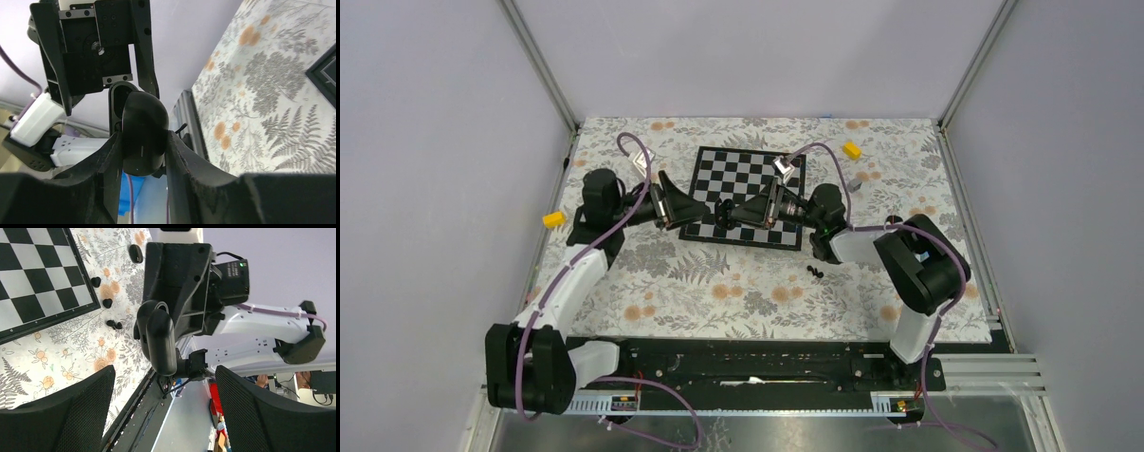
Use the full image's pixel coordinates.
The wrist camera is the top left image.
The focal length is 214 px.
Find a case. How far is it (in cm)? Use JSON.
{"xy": [144, 118], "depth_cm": 12.4}
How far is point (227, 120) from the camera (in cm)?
44.2
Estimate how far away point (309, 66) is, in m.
0.290
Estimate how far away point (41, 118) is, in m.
0.411
